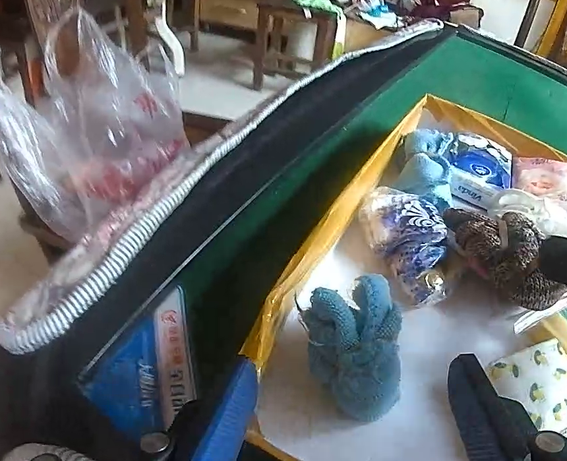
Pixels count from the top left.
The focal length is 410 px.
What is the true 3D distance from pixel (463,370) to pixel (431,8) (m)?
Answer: 2.515
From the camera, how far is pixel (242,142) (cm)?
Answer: 30.3
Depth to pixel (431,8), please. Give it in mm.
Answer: 2050
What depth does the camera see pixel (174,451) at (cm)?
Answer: 7.4
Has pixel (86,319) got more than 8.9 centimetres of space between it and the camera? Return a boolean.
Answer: true
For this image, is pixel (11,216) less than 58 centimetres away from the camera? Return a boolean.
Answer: false
